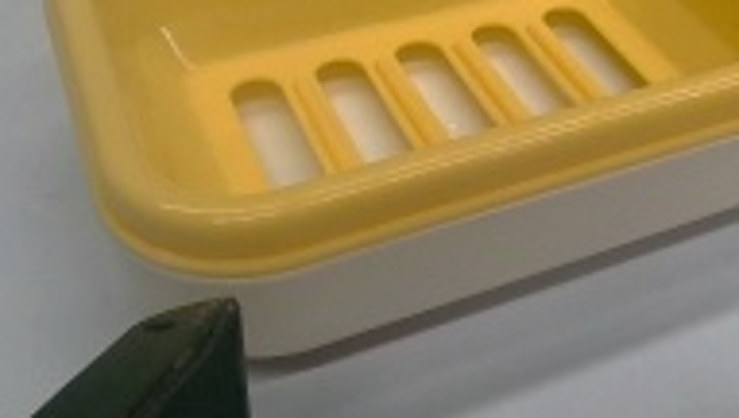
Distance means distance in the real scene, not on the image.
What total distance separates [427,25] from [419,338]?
7.8 centimetres

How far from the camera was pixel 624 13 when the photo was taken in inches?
7.33

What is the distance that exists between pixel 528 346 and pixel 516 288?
0.012 meters

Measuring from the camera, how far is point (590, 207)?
0.423ft

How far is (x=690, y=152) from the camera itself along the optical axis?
128mm

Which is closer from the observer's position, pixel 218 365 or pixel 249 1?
pixel 218 365

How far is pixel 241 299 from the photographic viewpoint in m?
0.118

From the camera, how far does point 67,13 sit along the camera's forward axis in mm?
147

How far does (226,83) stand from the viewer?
6.90 inches

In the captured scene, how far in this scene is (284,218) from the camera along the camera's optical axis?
0.368 ft

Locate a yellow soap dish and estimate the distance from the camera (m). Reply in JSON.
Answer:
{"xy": [431, 90], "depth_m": 0.178}

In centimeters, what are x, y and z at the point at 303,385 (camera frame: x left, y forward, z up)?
(1.0, 13.5, -2.8)

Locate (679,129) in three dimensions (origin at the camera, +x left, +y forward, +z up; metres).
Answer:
(-0.047, 0.126, 0.012)

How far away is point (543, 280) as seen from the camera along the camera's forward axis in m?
0.146

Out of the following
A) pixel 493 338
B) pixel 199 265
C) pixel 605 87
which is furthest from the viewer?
pixel 605 87

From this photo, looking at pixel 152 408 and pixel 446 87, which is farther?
pixel 446 87

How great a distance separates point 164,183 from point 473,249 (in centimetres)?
4.4

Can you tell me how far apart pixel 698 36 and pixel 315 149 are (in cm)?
8.2
